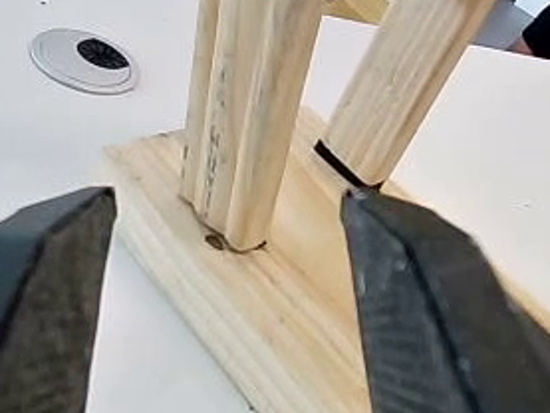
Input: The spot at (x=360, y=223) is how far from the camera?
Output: The camera is 0.090 meters from the spot at (x=360, y=223).
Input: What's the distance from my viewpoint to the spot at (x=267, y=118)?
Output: Depth: 0.187 meters.
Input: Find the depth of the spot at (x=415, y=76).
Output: That's 0.270 meters.
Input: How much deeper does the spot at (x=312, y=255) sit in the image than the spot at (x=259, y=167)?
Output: My estimate is 0.042 meters.
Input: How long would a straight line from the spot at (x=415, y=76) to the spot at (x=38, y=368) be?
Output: Best guess: 0.234 meters.
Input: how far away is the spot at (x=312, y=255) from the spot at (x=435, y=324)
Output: Roughly 0.176 meters in a straight line.
